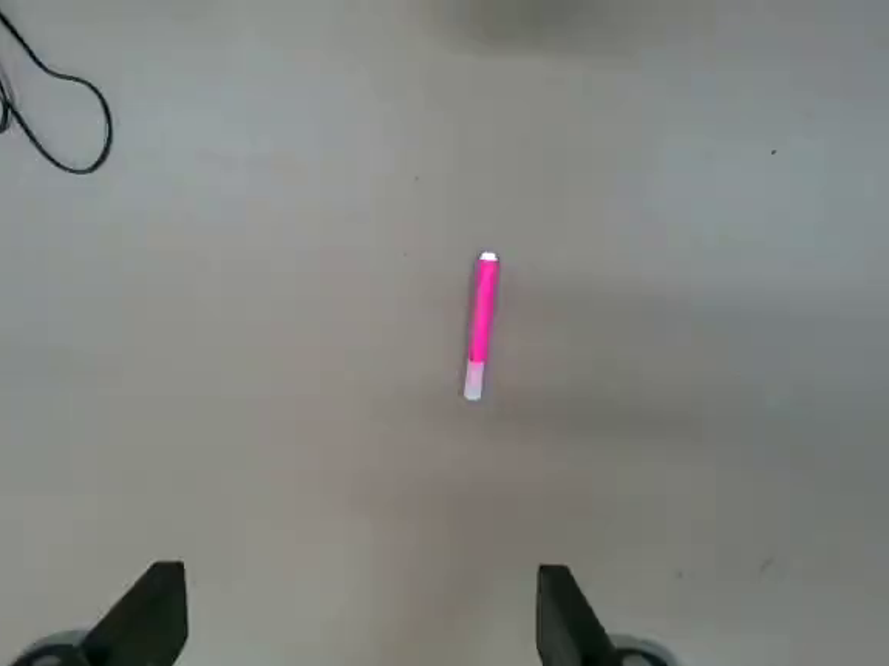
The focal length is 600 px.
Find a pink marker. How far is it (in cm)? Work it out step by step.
Pixel: (489, 266)
Edges: (473, 400), (489, 252)
Size in pixels = √((489 - 473)² + (400 - 252)²) = 149 px
Actual size ≈ 13.3 cm
Depth = focal length · actual size / size in pixels = 600 · 13.3 / 149 = 53.6 cm
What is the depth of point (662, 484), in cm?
57.9
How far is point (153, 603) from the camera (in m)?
0.123
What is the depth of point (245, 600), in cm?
62.9
